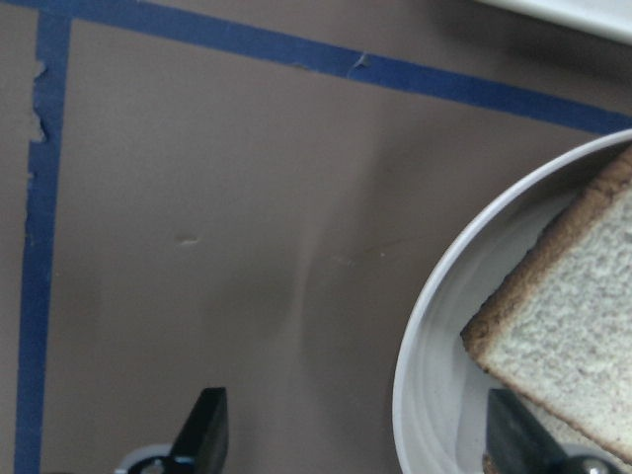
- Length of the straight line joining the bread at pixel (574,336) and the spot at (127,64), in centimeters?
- ~18.0 cm
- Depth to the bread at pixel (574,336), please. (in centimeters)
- ~16.3 cm
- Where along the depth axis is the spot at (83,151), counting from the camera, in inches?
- ~6.2 in
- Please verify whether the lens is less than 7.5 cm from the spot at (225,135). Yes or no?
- no
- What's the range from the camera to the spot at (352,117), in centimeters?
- ~16.6 cm
